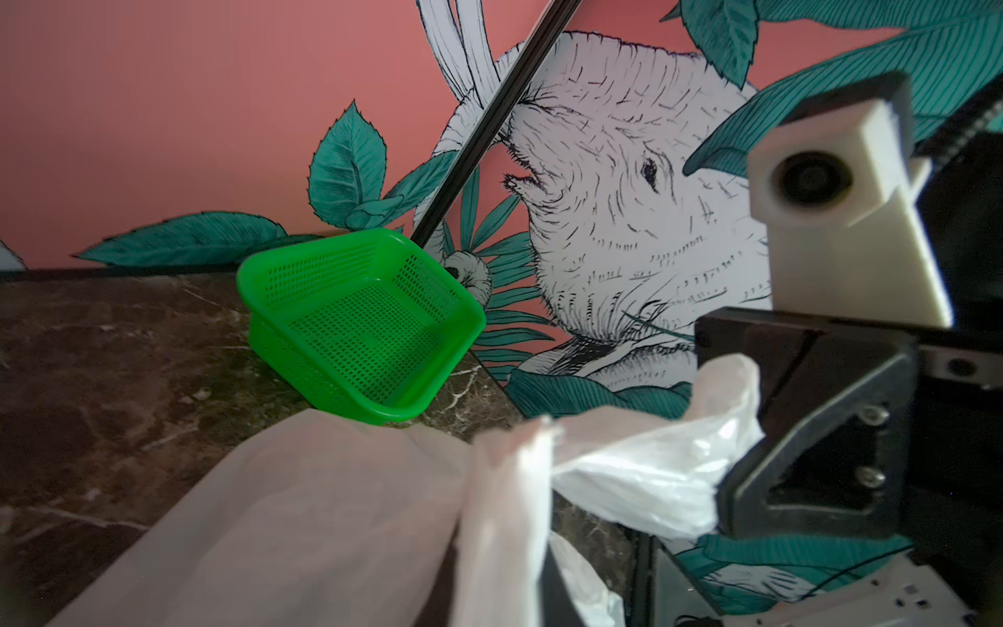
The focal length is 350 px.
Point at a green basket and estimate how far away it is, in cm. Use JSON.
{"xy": [367, 323], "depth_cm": 60.9}
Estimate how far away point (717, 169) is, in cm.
58.8
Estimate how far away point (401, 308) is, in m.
0.696
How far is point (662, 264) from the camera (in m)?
0.643
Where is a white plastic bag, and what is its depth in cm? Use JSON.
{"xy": [649, 486], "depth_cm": 9.0}
